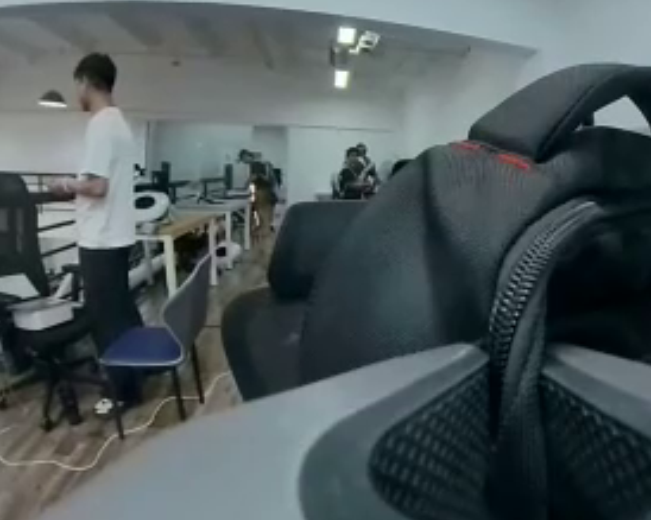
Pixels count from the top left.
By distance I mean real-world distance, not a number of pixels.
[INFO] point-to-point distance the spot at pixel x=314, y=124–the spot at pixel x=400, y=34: 12.8 ft
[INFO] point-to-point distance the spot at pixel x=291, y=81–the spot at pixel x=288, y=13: 13.5 ft
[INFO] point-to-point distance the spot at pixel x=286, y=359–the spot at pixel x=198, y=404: 5.5 ft
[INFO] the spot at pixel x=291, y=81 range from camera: 19.2 ft
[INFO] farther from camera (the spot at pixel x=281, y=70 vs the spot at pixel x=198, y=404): the spot at pixel x=281, y=70
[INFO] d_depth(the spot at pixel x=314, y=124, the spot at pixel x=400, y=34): 12.5 ft
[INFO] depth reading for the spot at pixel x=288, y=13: 6.6 ft
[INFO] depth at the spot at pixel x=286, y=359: 2.2 ft
